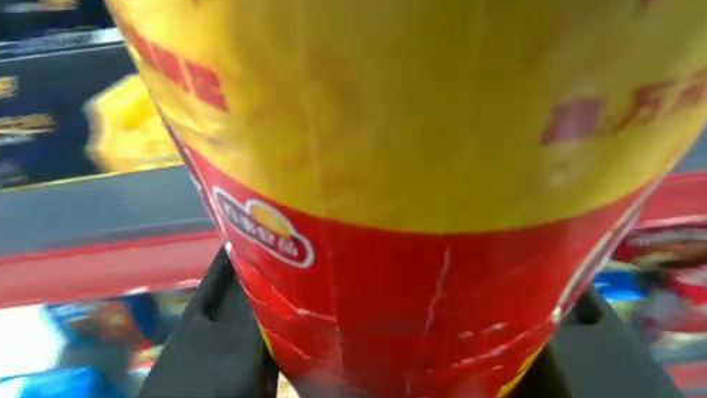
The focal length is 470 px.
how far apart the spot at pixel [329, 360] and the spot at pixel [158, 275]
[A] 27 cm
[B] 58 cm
[A]

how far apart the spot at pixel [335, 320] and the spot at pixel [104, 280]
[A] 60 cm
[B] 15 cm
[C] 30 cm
[C]

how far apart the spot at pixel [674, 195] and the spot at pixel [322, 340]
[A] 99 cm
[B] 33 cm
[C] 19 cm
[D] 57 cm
[B]

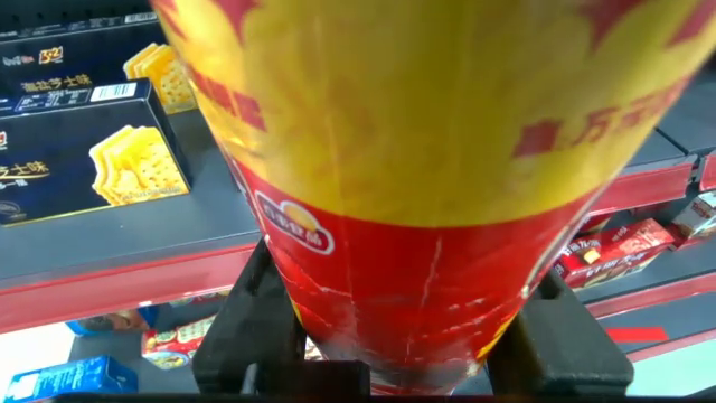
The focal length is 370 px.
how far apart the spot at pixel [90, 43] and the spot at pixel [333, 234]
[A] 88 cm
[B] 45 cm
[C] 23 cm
[B]

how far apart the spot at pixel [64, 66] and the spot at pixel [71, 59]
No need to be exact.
1 cm

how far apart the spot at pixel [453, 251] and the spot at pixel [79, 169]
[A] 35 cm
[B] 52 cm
[A]

